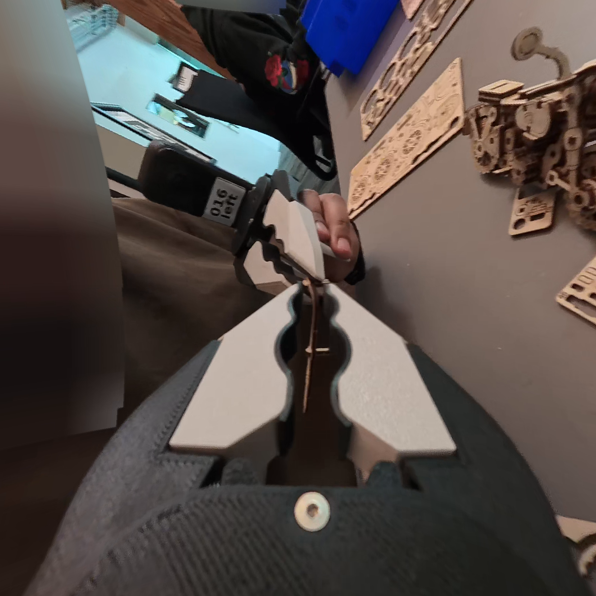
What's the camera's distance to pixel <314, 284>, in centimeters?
15.5 centimeters

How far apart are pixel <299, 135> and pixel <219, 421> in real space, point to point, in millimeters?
1287 millimeters

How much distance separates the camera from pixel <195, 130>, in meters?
4.303 meters

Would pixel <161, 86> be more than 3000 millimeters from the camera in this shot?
Yep

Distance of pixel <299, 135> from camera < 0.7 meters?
Nope

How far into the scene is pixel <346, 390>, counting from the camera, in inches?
3.0 inches

